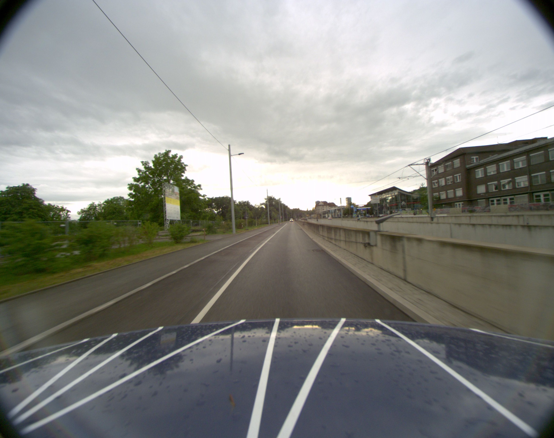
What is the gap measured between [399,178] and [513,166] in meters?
38.7

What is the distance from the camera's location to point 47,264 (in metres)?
6.64

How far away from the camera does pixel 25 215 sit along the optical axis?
4373cm

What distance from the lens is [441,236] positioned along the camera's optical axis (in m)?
14.9

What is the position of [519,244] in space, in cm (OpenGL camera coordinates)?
(1232, -117, -991)

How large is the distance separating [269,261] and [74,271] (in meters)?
6.95

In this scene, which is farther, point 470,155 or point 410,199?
point 410,199

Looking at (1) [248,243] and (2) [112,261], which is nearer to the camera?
(2) [112,261]

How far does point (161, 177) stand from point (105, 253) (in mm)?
35204

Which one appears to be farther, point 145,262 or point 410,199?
point 410,199

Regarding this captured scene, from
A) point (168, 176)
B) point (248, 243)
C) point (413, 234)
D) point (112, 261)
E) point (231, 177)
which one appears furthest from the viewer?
point (168, 176)

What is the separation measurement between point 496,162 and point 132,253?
65702 millimetres

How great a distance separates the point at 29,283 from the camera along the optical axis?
5.73m

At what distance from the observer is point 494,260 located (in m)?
11.2

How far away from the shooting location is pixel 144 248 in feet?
40.5

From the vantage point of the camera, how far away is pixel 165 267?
23.6ft

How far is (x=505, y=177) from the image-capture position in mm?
41008

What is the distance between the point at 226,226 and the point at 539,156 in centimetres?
5662

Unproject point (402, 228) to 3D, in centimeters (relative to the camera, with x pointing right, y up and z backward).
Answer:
(1288, -79, -2010)

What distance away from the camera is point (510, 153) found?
40.9m

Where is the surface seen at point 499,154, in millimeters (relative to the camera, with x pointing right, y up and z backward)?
(55184, 16688, -48556)

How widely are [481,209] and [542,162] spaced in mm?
11337

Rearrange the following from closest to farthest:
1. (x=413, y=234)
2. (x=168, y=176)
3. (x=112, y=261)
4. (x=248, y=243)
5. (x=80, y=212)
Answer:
(x=112, y=261) → (x=248, y=243) → (x=413, y=234) → (x=168, y=176) → (x=80, y=212)
